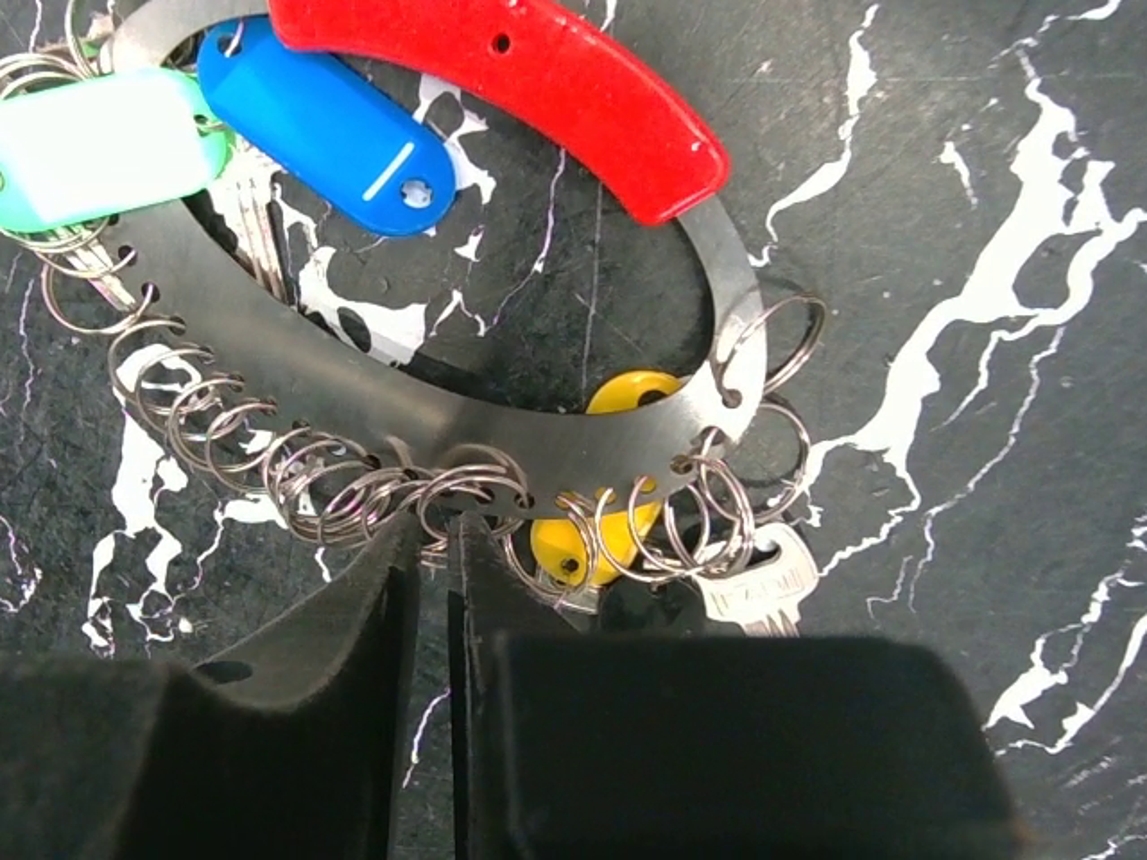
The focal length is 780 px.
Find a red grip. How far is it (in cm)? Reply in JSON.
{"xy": [515, 49], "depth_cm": 11.6}
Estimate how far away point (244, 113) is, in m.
0.130
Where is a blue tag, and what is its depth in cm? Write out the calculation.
Pixel: (293, 99)
Edge pixels: (290, 170), (360, 77)
Span in the image = √((360 − 290)² + (170 − 77)²) = 116 px
True span ≈ 1.9 cm
Distance = focal length × true span ÷ span in the image = 780 × 1.9 ÷ 116 = 12.8 cm
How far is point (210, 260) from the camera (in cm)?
14.9
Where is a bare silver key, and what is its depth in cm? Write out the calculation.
Pixel: (757, 599)
Edge pixels: (727, 621), (811, 554)
Span in the image = √((811 − 727)² + (621 − 554)²) = 107 px
True span ≈ 2.2 cm
Distance = focal length × true span ÷ span in the image = 780 × 2.2 ÷ 107 = 16.0 cm
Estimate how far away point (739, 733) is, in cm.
3.1
